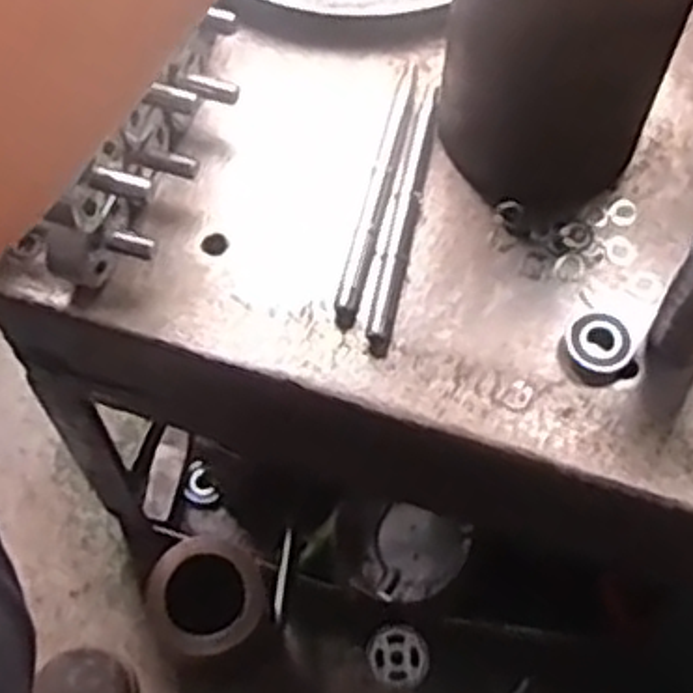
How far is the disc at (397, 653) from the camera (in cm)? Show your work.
Edges: (397, 623), (397, 690)
Physical size ≈ 5.6 cm
Size in the image = 690 - 623 = 67 px
Focal length ≈ 1080 px
Distance = focal length * physical size / size in the image = 1080 * 5.6 / 67 = 90.3 cm
